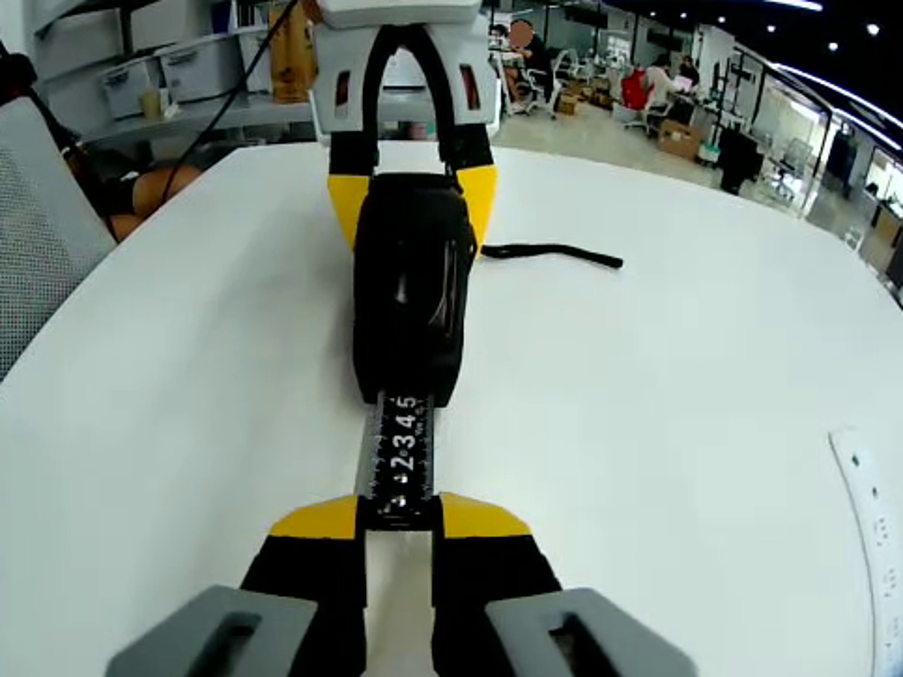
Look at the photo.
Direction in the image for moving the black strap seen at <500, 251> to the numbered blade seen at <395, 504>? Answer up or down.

down

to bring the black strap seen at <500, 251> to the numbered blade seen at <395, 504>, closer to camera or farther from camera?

closer

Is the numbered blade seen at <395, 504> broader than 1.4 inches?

no

